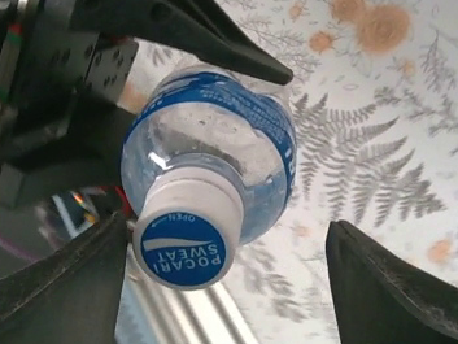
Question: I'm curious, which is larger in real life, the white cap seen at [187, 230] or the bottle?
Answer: The bottle.

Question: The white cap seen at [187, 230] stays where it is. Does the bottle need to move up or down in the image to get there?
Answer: Down.

